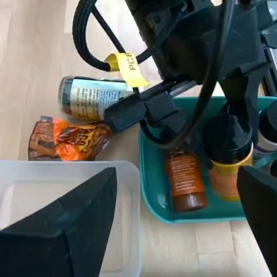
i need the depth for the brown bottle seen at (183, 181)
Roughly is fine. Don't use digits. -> Three hundred four millimetres
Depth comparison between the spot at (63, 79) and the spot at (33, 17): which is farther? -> The spot at (33, 17)
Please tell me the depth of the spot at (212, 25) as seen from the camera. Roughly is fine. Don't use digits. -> One hundred fifty-seven millimetres
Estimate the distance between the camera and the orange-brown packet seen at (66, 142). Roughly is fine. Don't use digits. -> Three hundred forty-five millimetres
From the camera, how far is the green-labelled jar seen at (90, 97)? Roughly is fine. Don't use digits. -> Three hundred thirty-two millimetres
